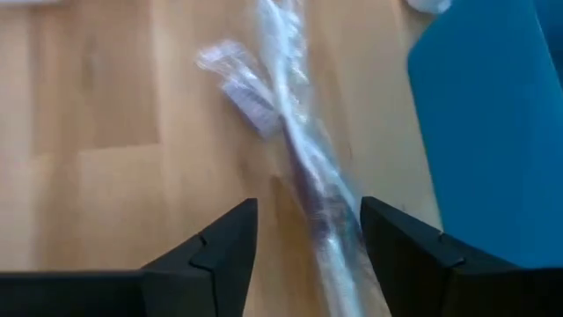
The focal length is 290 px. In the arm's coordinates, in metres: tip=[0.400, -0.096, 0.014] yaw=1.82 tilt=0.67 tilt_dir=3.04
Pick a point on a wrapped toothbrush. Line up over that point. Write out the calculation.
Wrapped toothbrush: at (303, 167)
Spot straight below the gripper: (299, 211)
Error right in the picture: about 0.001 m
Error up in the picture: about 0.019 m
Picture right, in the arm's axes = (cos(yaw), sin(yaw)) = (cos(1.82), sin(1.82)) = (-0.247, 0.969)
Picture up, in the arm's axes = (-sin(yaw), cos(yaw)) = (-0.969, -0.247)
Move = error right * picture right + error up * picture up = 0.001 * (-0.247, 0.969) + 0.019 * (-0.969, -0.247) = (-0.019, -0.004) m
Goal = tip + move = (0.400, -0.096) + (-0.019, -0.004) = (0.381, -0.100) m
Length of the move = sqrt((-0.019)^2 + (-0.004)^2) = 0.019 m
Lined up to begin with (within 0.02 m)? 0.019 < 0.02, so yes
